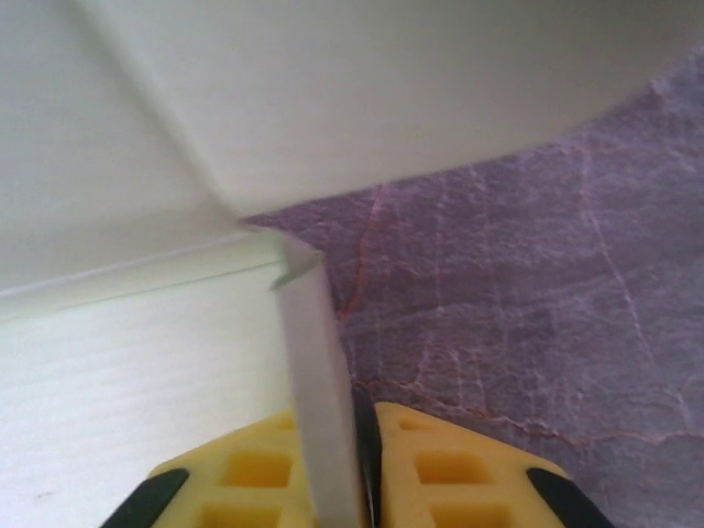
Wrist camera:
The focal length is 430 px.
TCP move to the box at (166, 362) (L/R, U/D, F/B): left: 4.5cm, up: 0.6cm and forward: 1.2cm
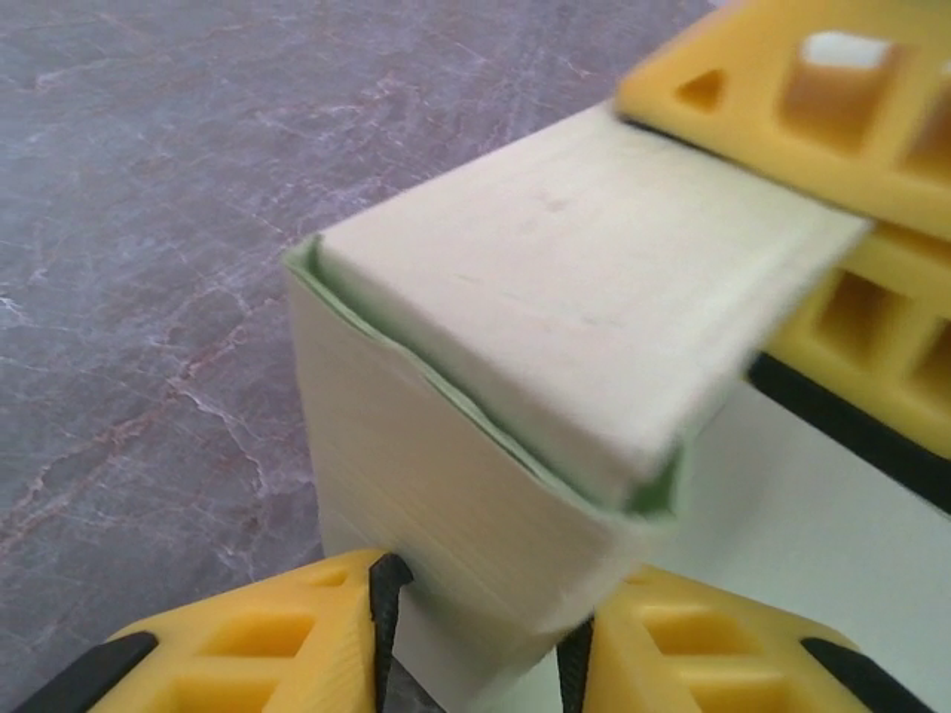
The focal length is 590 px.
TCP move to the paper box at (563, 312) (L/R, U/D, F/B): right: 0.8cm, up: 5.3cm and back: 2.1cm
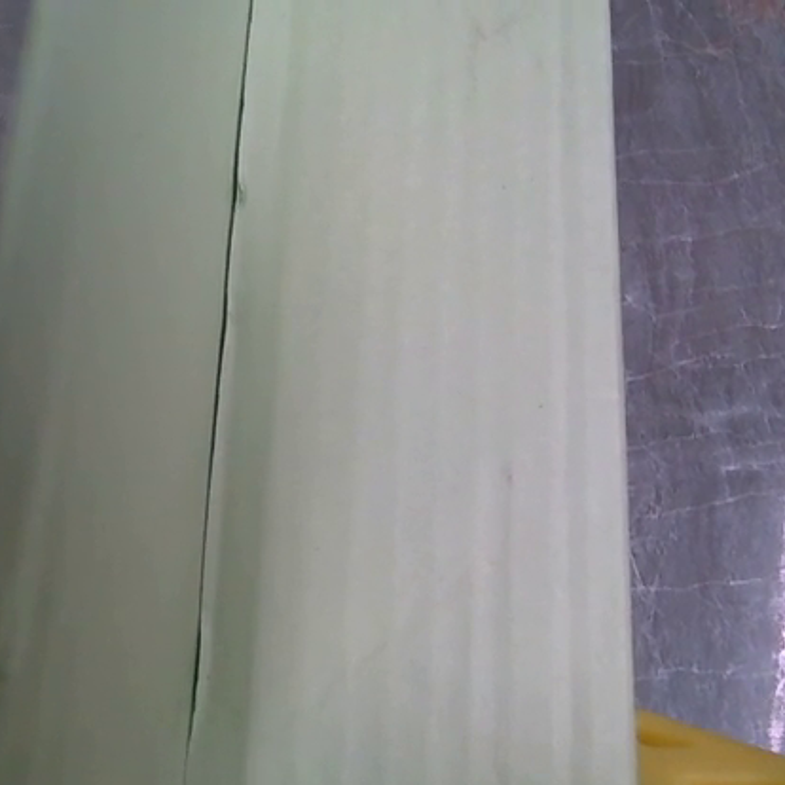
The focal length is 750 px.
TCP move to the box at (418, 476) (L/R, U/D, F/B): right: 0.2cm, up: 4.0cm and back: 0.8cm
